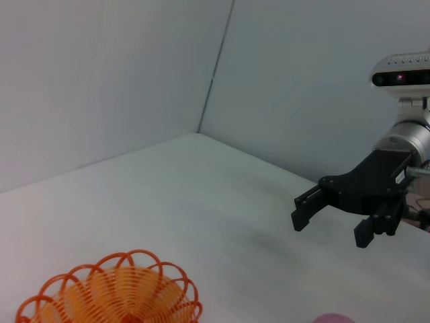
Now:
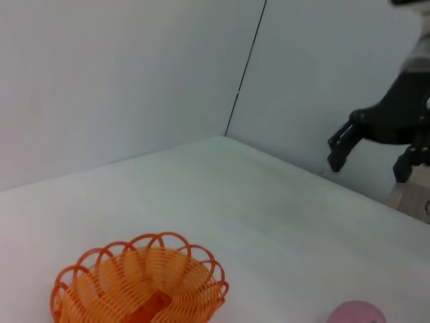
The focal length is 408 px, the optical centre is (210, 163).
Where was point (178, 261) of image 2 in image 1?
[149, 280]
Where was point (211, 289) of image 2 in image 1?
[184, 309]
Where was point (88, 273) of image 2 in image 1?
[52, 302]
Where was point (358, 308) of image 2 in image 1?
[333, 322]
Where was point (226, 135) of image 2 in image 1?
[200, 131]
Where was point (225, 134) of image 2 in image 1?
[198, 130]
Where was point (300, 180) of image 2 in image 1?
[274, 178]
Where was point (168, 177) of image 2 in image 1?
[140, 182]
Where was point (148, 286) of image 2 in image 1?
[117, 309]
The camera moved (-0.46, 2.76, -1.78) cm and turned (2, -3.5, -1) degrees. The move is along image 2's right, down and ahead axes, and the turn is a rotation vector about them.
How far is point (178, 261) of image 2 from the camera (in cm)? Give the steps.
In image 1: (149, 280)
Lens distortion: small
With the camera's turn undone = (149, 280) rotated by (-2, 3.5, 1) degrees = (172, 294)
Disparity in y = 294 − 261 = 33 px
Pixels from centre = 294 − 163 = 131 px
Depth = (focal length × move down − pixels from centre × move ahead) ÷ disparity = (408 × 2.76 − 131 × (-1.78)) ÷ 33 = (1126.08 − (-233.18)) ÷ 33 = 1359.26 ÷ 33 = 41.2 cm
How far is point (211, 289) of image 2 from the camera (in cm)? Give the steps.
In image 1: (184, 309)
Lens distortion: small
With the camera's turn undone = (184, 309) rotated by (-2, 3.5, 1) degrees = (206, 325)
Disparity in y = 325 − 289 = 36 px
Pixels from centre = 325 − 163 = 162 px
Depth = (focal length × move down − pixels from centre × move ahead) ÷ disparity = (408 × 2.76 − 162 × (-1.78)) ÷ 36 = (1126.08 − (-288.36)) ÷ 36 = 1414.44 ÷ 36 = 39.3 cm
